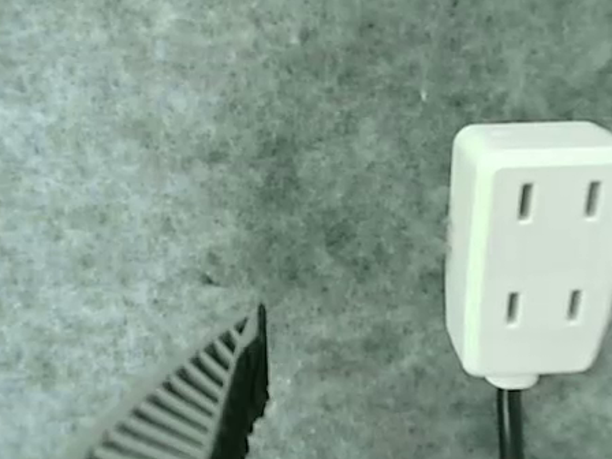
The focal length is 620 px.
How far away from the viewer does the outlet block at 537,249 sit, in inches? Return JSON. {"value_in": 4.0}
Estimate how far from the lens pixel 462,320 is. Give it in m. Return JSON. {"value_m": 0.110}
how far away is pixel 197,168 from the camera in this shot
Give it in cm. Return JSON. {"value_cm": 11.6}
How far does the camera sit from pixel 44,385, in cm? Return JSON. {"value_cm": 12.8}
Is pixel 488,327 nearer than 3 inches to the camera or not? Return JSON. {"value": false}
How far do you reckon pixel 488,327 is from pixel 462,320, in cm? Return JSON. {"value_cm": 0.5}
